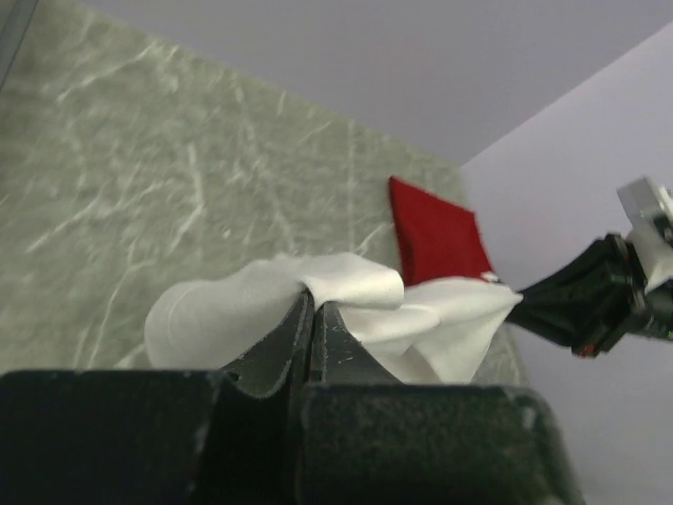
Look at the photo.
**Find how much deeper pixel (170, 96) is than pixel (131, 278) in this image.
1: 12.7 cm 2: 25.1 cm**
1

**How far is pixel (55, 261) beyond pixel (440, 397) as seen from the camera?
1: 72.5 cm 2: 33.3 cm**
2

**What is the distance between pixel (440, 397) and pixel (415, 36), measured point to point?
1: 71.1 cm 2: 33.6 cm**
1

